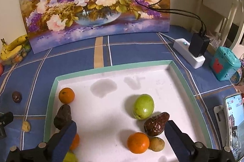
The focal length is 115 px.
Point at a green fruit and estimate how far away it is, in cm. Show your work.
Location: (143, 106)
Opposite edges: (133, 106), (154, 107)
Span in pixels = √((154 - 133)² + (107 - 106)²) = 21 px
Physical span ≈ 3.6 cm
Distance = focal length · physical span / span in pixels = 115 · 3.6 / 21 = 19.7 cm
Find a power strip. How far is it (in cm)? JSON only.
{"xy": [189, 53], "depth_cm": 27.9}
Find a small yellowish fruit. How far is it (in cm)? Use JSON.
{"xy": [156, 144], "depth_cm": 15.6}
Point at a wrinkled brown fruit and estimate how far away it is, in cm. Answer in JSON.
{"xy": [156, 126], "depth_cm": 16.7}
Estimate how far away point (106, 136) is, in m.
0.188
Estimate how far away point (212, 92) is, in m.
0.224
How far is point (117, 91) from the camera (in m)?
0.243
